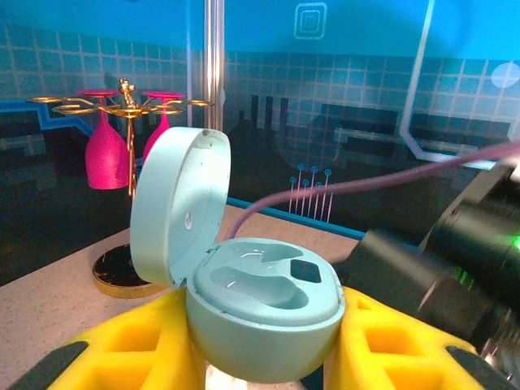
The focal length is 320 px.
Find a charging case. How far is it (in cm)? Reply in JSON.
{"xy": [275, 284], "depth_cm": 7.9}
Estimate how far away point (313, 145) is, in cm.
79.9
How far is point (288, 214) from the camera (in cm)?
88.4
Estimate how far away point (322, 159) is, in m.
0.798
